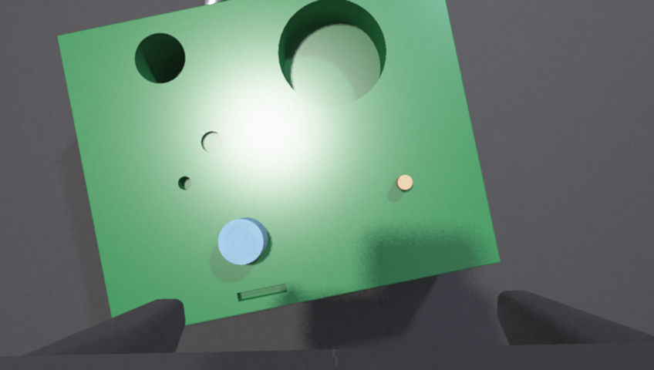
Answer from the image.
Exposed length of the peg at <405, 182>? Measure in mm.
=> About 8 millimeters
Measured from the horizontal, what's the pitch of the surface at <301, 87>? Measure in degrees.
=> About 0 deg
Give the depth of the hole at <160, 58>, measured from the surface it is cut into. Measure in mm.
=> About 45 millimeters
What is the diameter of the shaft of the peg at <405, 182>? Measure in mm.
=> About 7 millimeters
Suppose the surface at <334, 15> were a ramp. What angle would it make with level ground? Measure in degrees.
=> About 90 deg
